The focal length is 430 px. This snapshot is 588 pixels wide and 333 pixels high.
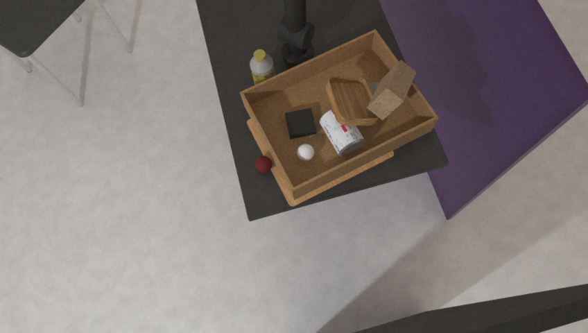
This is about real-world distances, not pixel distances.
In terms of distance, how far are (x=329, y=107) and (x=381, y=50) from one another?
0.686 ft

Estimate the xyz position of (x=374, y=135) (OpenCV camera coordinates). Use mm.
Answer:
(208, -80, 1126)

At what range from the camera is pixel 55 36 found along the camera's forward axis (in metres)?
2.357

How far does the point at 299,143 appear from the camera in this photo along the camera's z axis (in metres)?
1.129

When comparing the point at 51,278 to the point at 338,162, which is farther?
the point at 51,278

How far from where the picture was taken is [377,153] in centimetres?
107.2

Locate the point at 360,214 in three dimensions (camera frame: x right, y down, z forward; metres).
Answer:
(0.293, 0.210, 1.918)

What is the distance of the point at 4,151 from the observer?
2.126 meters

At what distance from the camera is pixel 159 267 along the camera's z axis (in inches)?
74.17

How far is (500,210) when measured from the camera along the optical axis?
1.889m

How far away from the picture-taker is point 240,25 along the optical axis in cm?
127.7

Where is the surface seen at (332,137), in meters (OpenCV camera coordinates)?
(0.095, -0.073, 1.071)

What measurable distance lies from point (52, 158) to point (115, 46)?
2.205 ft

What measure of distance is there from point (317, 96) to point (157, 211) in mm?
1123

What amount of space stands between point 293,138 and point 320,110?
107mm

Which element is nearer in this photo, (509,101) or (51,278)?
(509,101)

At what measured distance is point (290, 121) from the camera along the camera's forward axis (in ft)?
3.705

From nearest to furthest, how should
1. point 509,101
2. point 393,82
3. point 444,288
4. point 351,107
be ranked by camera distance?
1. point 393,82
2. point 351,107
3. point 509,101
4. point 444,288

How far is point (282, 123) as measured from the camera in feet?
3.780

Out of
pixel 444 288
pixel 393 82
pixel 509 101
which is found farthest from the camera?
pixel 444 288

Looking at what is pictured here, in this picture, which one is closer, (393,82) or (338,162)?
(393,82)

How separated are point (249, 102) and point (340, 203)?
0.909 meters

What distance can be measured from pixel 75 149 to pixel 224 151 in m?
0.735
